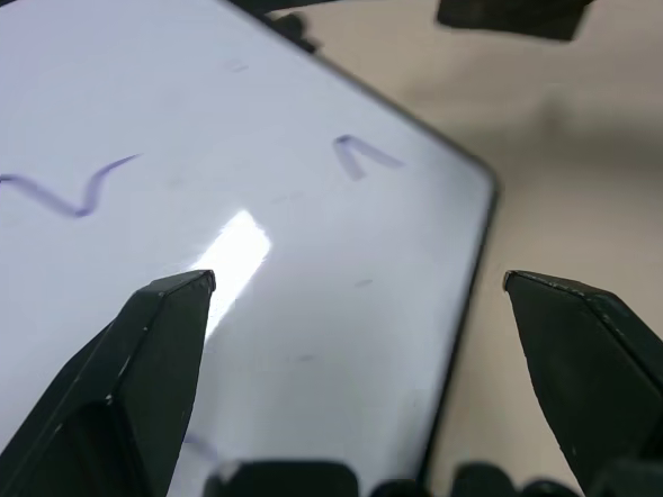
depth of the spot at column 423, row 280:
16.7 centimetres.
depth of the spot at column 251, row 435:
11.0 centimetres.
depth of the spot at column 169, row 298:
7.7 centimetres.
